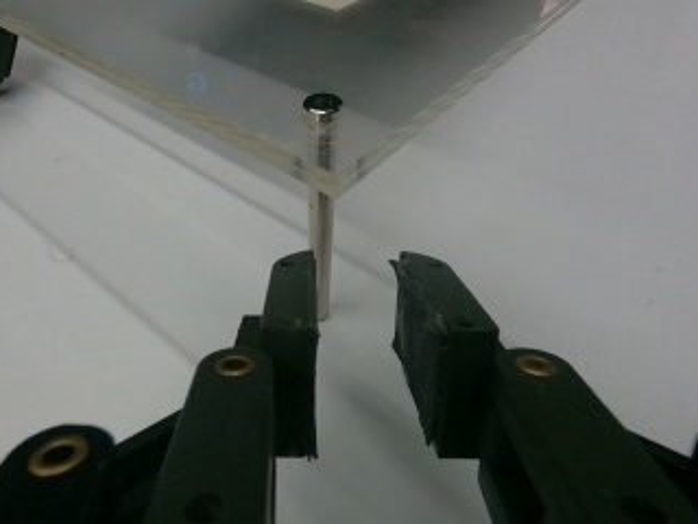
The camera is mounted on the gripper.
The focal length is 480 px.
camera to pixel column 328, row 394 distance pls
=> 13.2 centimeters
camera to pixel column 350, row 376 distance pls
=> 13.4 centimeters
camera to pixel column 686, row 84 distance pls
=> 19.7 centimeters
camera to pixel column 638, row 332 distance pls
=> 13.7 centimeters
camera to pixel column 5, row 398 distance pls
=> 13.5 centimeters
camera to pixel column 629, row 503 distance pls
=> 4.9 centimeters
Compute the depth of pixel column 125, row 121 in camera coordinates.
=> 21.1 centimeters
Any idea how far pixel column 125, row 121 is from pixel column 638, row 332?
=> 21.5 centimeters
